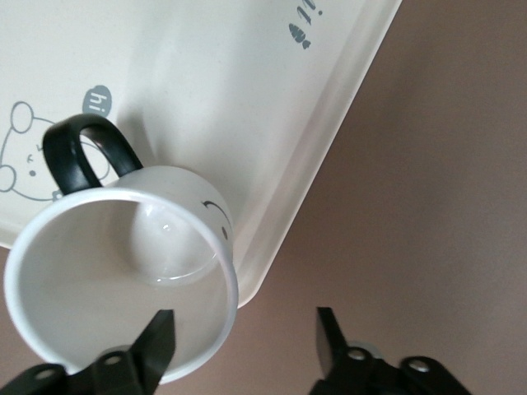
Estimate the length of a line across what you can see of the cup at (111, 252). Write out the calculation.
Actual size ≈ 9.0 cm
Opposite edges: (25, 227), (237, 290)
Size in pixels = sqrt((237 - 25)^2 + (290 - 227)^2) = 221 px
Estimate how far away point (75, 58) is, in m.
0.188
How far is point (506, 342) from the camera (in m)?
0.268
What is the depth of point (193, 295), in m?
0.201
